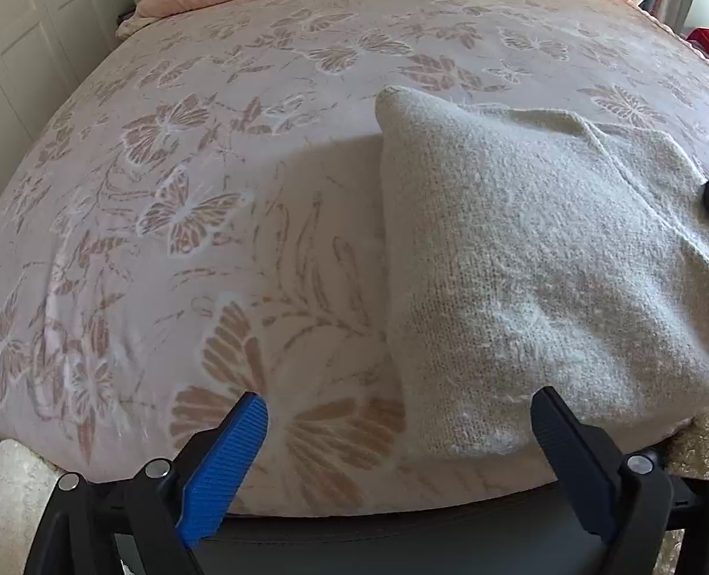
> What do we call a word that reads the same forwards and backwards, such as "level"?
A word that reads the same in both directions is called a palindrome.
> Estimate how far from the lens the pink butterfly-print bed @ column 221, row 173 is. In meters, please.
about 0.300 m
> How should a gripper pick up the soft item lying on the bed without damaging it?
Pinch a thick fold of the fabric gently and lift slowly so the fibres don't snag or stretch.
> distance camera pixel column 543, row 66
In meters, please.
about 0.378 m
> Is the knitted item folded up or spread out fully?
Folded up
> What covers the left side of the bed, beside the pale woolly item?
A pink bed cover with butterflies
